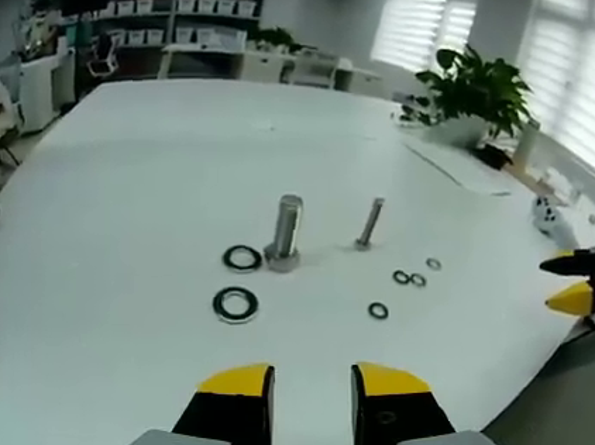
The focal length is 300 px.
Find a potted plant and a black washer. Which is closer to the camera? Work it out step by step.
Potted plant: at (470, 88), depth: about 77.6 cm
Black washer: at (229, 292), depth: about 24.1 cm
Compare the depths: 24.1 < 77.6
Closer: black washer
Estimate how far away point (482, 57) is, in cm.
207.5
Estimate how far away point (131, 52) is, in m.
3.144
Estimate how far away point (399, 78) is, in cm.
321.1
